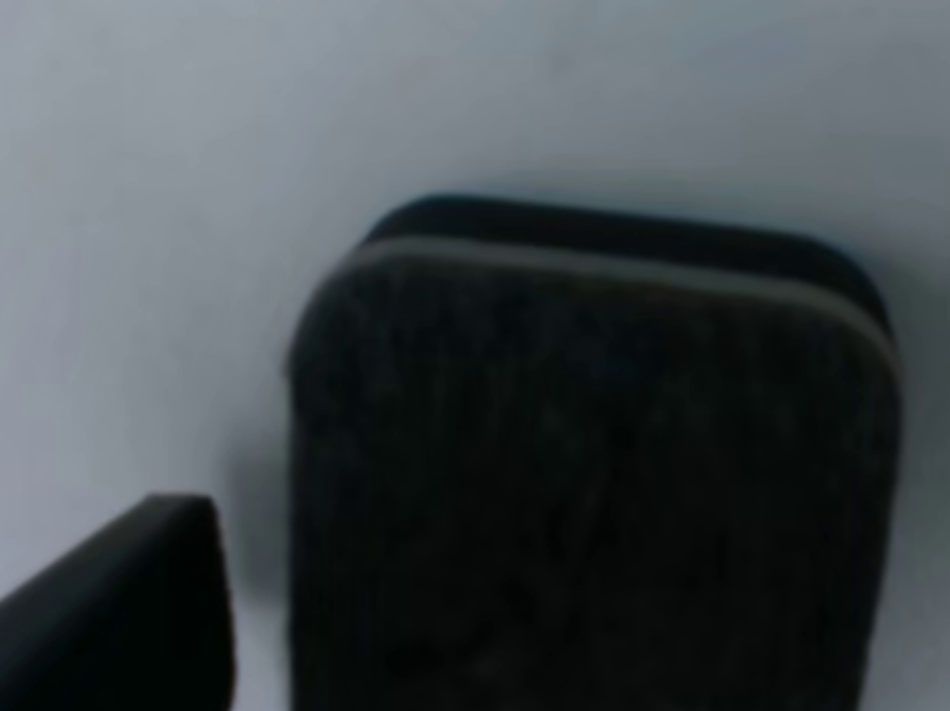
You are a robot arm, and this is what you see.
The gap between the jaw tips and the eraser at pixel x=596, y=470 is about 0.019 m.
